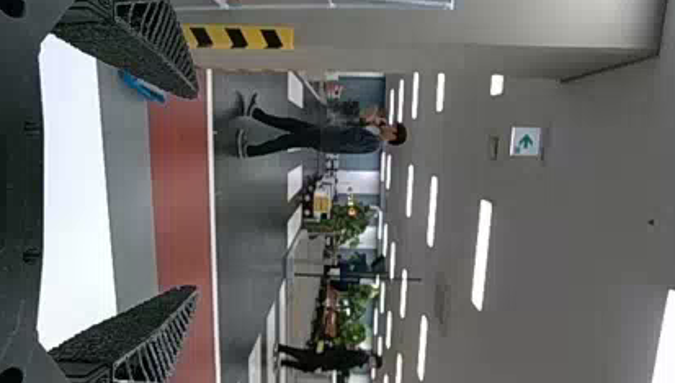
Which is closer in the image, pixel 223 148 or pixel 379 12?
pixel 379 12

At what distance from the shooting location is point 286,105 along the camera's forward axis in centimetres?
643.0

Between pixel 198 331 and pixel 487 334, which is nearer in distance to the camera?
pixel 198 331

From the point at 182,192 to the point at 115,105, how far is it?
0.84 m

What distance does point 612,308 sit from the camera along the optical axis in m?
2.11

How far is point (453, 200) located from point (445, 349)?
230.6 cm

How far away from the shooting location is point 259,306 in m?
4.73

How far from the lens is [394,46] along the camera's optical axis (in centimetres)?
190.7

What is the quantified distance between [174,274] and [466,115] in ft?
13.47

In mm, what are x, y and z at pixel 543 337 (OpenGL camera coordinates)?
(1661, -1182, -2817)

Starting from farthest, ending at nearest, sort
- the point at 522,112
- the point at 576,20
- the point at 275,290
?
1. the point at 275,290
2. the point at 522,112
3. the point at 576,20

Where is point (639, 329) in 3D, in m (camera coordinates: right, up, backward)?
(1.660, -0.759, -1.912)

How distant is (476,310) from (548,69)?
9.769 ft

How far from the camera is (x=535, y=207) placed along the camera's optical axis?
2.99m

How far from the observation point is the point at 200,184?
271.0 cm

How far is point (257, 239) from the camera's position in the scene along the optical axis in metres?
4.55

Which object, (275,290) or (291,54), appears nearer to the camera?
(291,54)

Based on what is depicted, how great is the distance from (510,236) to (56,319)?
3.64 meters

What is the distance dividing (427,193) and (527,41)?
5.31 metres

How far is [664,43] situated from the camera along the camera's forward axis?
5.842 feet

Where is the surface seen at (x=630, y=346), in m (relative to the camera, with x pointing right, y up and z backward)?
(1.653, -0.874, -1.968)

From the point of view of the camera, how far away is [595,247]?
2.25 m

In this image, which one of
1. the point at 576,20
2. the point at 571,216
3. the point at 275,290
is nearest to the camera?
the point at 576,20
